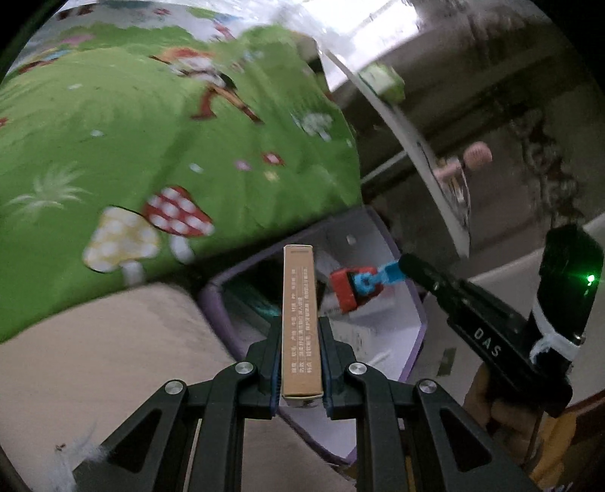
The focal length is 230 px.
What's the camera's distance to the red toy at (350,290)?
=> Estimated at 179mm.
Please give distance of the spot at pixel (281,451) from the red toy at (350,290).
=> Looks like 129mm.
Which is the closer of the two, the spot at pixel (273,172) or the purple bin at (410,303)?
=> Should be the spot at pixel (273,172).
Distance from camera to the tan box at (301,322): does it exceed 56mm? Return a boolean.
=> True
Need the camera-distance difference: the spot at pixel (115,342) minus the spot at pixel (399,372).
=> Close to -196mm.
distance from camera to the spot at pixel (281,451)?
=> Roughly 107mm.
